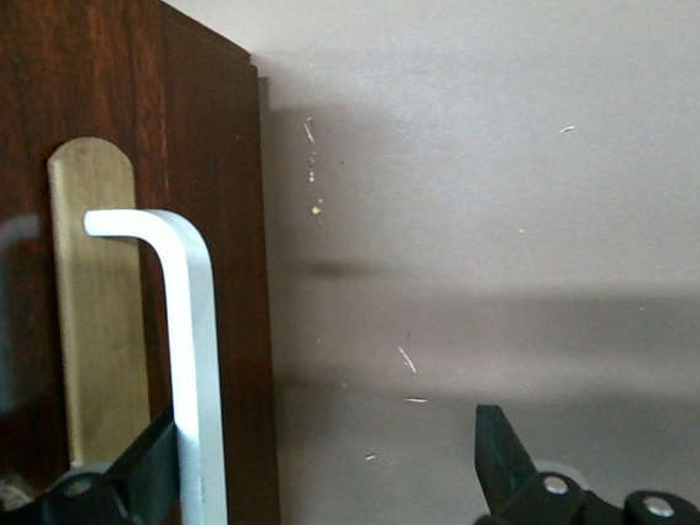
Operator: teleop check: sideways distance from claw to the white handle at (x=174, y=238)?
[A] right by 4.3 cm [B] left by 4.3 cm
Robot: B
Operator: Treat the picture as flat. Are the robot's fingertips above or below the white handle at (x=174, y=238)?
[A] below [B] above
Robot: A
